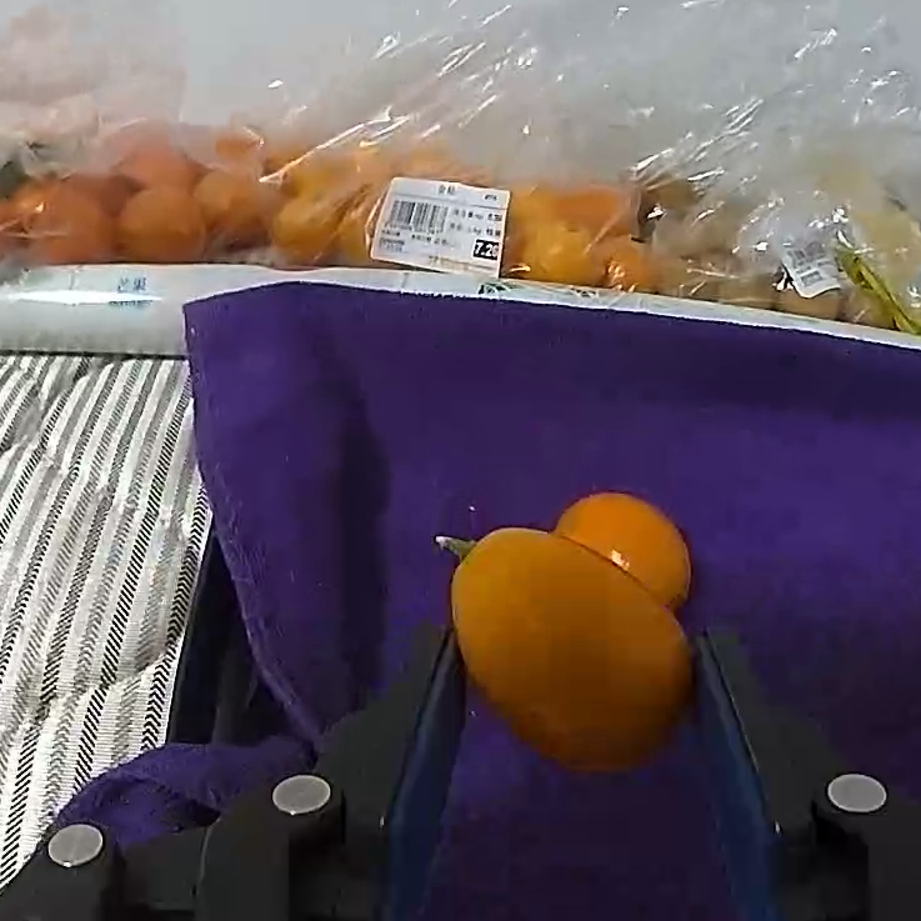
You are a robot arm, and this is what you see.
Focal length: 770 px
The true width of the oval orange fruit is 28 millimeters.
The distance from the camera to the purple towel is 273 millimeters.
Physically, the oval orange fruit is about 41 millimeters in length.
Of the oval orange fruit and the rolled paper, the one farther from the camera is the rolled paper.
